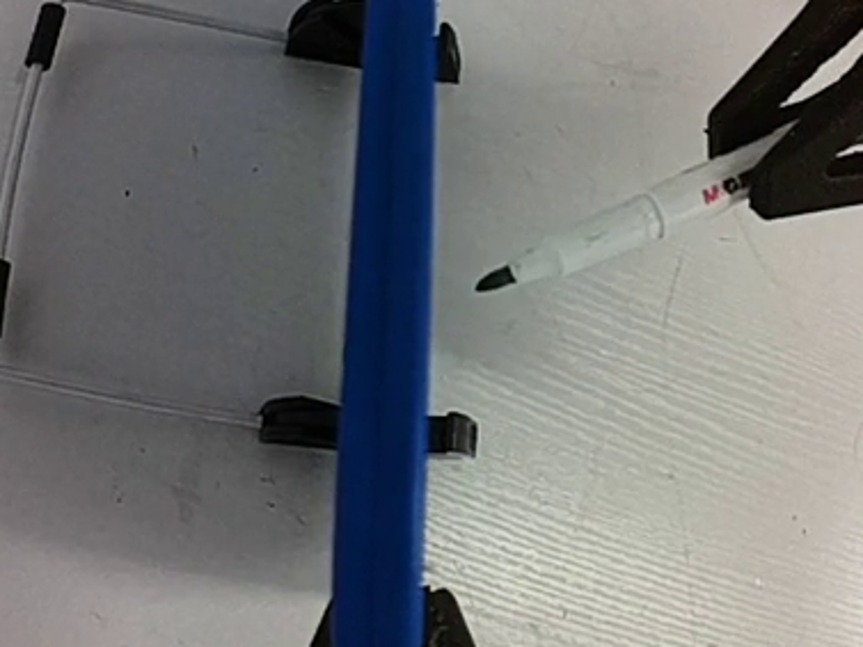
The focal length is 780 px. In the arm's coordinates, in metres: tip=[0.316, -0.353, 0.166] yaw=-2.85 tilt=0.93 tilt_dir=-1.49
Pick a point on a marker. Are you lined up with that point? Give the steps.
Marker: pixel (710, 188)
Spot straight below the gripper: (273, 589)
Offset right in the image ≈ 0.059 m
Offset up in the image ≈ 0.071 m
Image right, in the arm's axes = (cos(yaw), sin(yaw)) = (cos(-2.85), sin(-2.85)) = (-0.958, -0.287)
Image up, in the arm's axes = (-sin(yaw), cos(yaw)) = (0.287, -0.958)
Move = offset right * image right + offset up * image up = 0.059 * (-0.958, -0.287) + 0.071 * (0.287, -0.958) = (-0.036, -0.085) m
Goal = tip + move = (0.316, -0.353) + (-0.036, -0.085) = (0.280, -0.438) m
Length of the move = sqrt((-0.036)^2 + (-0.085)^2) = 0.092 m
Lined up (within 0.02 m)? 0.092 >= 0.02, so no
